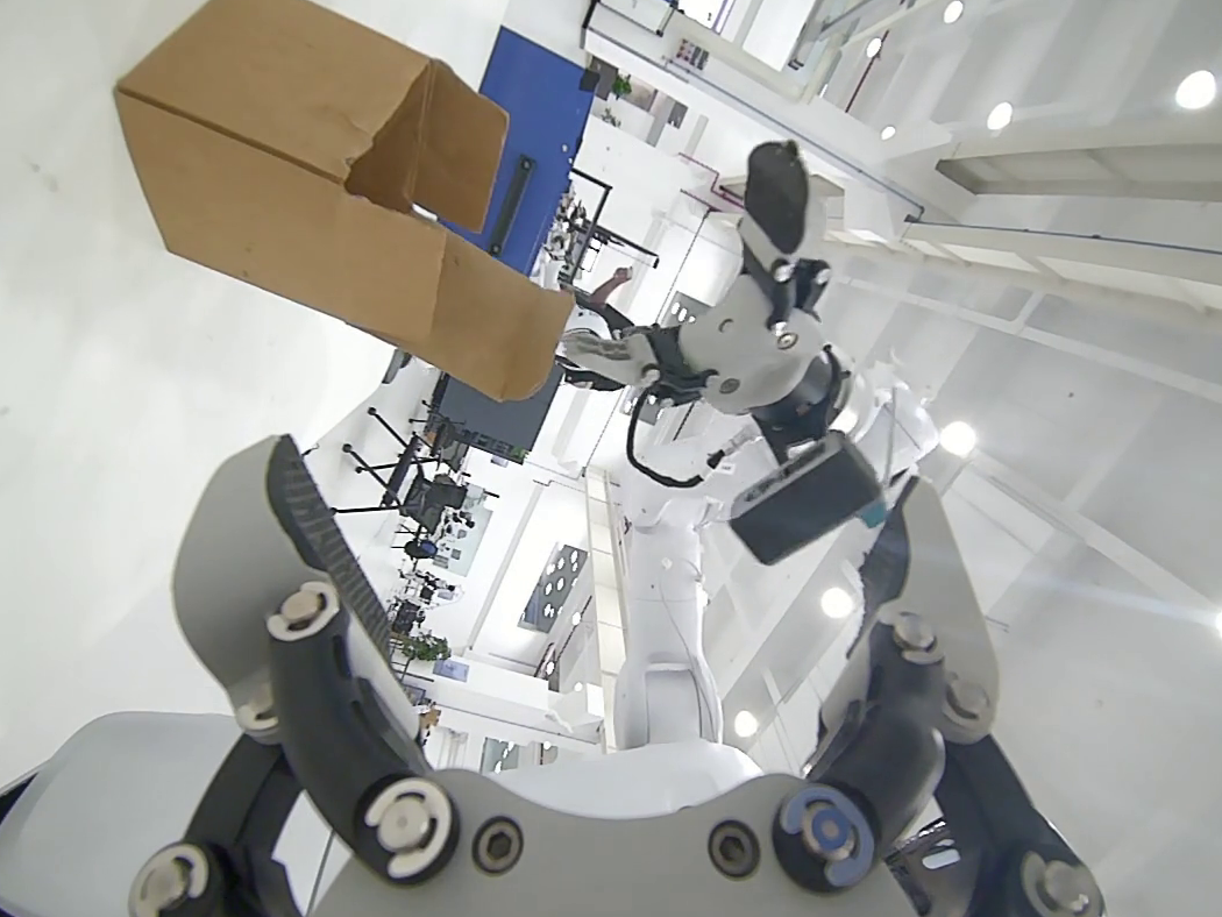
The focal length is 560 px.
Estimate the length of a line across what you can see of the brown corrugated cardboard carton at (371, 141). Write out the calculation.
Physical size ≈ 11.3 cm
Edges: (299, 302), (413, 51)
Apparent size = √((413 − 299)² + (302 − 51)²) = 276 px
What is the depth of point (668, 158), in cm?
716.7
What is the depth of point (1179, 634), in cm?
374.5
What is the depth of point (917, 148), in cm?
553.4
